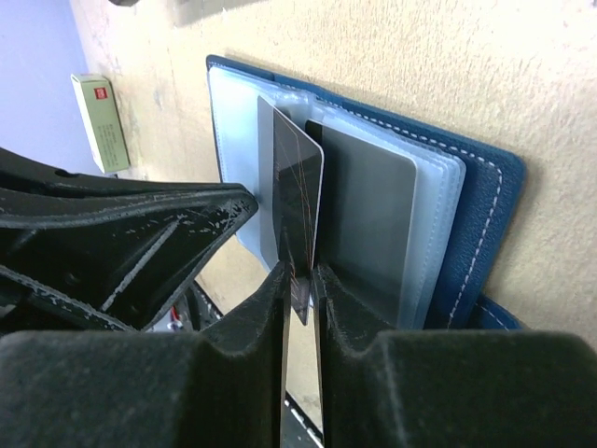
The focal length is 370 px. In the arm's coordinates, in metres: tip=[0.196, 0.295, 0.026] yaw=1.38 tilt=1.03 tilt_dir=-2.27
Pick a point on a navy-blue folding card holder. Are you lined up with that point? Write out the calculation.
Navy-blue folding card holder: at (494, 179)
Where the gripper would land if lowered vertically: (301, 267)
Error right in the image ≈ 0.064 m
Error up in the image ≈ 0.053 m
Image right, in the arm's axes = (cos(yaw), sin(yaw)) = (cos(1.38), sin(1.38)) = (0.190, 0.982)
Image up, in the arm's axes = (-sin(yaw), cos(yaw)) = (-0.982, 0.190)
Move = error right · image right + error up · image up = 0.064 · (0.190, 0.982) + 0.053 · (-0.982, 0.190) = (-0.040, 0.073) m
Target = tip + move = (0.196, 0.295) + (-0.040, 0.073) = (0.156, 0.368) m
Distance to move = √((-0.040)² + 0.073²) = 0.083 m
Lined up (within 0.02 m)? 0.083 ≥ 0.02, so no
